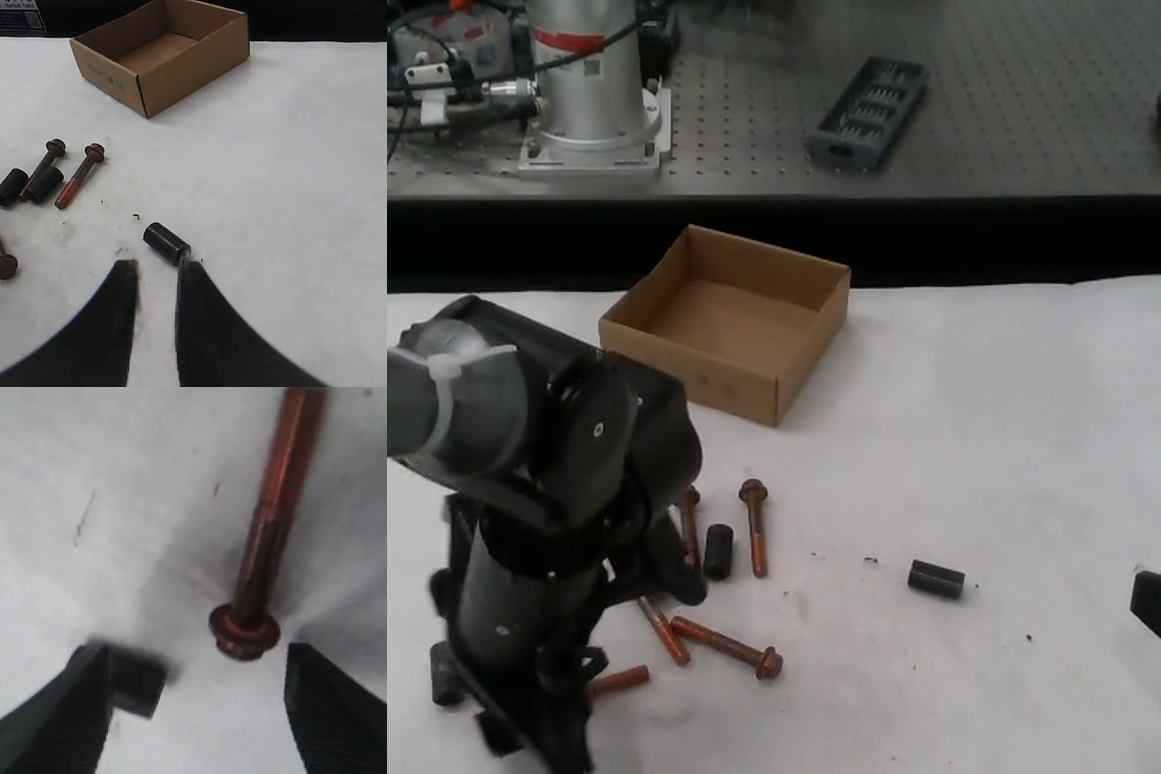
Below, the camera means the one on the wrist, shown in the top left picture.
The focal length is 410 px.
> length the lone sleeve @ x=167, y=243 please
I need it in m. Reply in plain English.
It comes to about 0.037 m.
> Need depth of the lone sleeve @ x=167, y=243 from the camera. I need it in m. Reply in plain English.
I'd estimate 0.285 m.
> How wide is the lone sleeve @ x=167, y=243, so I know how far to open the claw (m)? Reply in plain English.
Somewhere near 0.018 m.
